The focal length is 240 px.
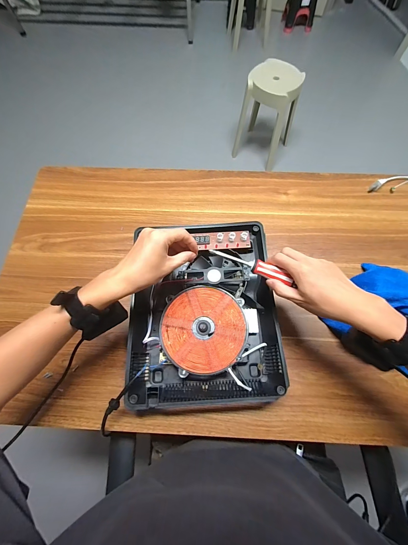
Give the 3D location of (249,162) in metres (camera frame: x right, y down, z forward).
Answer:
(0.308, -0.748, 1.661)

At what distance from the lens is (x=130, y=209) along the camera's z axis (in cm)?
60.9

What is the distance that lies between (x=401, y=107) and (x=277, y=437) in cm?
219.2

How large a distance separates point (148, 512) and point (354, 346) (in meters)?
0.346

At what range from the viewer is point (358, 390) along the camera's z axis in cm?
45.1

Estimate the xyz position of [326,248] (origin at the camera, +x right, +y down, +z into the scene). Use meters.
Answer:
(0.280, -0.055, 0.556)

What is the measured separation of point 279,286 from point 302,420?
0.842ft

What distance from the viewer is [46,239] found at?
584 millimetres

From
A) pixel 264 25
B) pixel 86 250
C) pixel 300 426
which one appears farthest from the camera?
pixel 264 25

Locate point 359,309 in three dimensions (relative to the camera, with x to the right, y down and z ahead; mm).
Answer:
(205, 49, 321)

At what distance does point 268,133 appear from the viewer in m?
1.689

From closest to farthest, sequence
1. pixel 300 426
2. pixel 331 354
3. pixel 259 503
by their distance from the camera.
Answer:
pixel 259 503
pixel 300 426
pixel 331 354

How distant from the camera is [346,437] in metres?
0.426

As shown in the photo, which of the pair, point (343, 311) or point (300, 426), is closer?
point (343, 311)

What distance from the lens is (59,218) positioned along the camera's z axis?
0.597 metres

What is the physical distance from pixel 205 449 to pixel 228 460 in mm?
47

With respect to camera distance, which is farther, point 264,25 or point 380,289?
point 264,25

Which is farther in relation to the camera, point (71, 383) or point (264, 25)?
point (264, 25)

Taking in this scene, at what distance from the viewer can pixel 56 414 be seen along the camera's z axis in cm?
45.1

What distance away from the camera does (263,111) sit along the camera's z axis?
161.0 centimetres

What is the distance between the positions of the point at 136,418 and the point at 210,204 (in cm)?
48.6

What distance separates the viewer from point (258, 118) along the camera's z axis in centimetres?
165.1

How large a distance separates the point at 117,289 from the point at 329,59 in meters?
2.584
